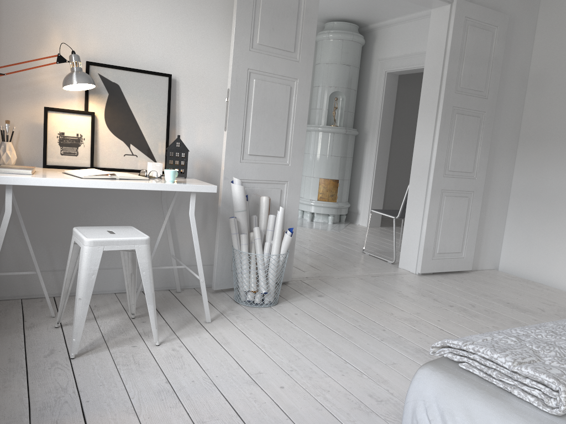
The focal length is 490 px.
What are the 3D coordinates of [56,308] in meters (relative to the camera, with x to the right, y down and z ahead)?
(-1.27, 0.55, 2.75)

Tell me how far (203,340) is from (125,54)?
1727mm

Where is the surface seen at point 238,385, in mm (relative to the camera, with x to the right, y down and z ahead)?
(-189, 741, 2077)

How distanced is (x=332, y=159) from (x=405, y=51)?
167 centimetres

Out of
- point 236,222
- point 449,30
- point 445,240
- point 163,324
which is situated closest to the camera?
point 163,324

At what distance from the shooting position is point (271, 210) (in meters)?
3.46

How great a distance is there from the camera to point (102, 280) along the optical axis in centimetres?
306

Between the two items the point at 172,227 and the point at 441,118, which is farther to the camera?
the point at 441,118

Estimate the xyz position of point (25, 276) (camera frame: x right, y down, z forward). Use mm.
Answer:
(-1497, 387, 2845)

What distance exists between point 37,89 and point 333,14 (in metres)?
4.65

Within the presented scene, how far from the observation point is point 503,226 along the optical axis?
486 cm

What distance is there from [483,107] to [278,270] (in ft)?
8.28

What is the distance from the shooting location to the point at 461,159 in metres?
4.33

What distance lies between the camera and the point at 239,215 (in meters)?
3.14

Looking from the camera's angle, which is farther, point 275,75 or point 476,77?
point 476,77

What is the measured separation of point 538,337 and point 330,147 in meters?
5.51

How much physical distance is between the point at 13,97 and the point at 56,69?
28cm

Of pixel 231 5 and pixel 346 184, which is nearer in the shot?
pixel 231 5

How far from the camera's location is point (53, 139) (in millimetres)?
2707

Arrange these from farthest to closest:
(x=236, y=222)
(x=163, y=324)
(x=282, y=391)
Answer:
1. (x=236, y=222)
2. (x=163, y=324)
3. (x=282, y=391)

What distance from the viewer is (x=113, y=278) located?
309 cm

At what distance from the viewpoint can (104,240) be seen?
2214 mm

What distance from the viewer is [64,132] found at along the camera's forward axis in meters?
2.73
